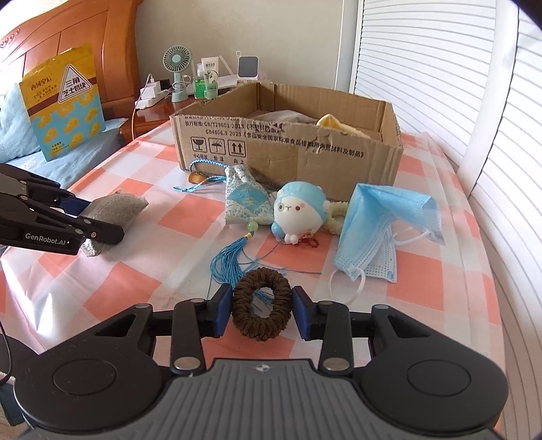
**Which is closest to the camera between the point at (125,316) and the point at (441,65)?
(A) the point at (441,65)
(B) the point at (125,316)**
(B) the point at (125,316)

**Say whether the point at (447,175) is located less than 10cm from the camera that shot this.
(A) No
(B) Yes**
(A) No

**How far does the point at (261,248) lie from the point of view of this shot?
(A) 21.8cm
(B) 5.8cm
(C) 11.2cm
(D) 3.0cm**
(A) 21.8cm

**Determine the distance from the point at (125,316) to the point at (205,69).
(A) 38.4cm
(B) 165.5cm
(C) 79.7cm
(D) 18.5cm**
(C) 79.7cm

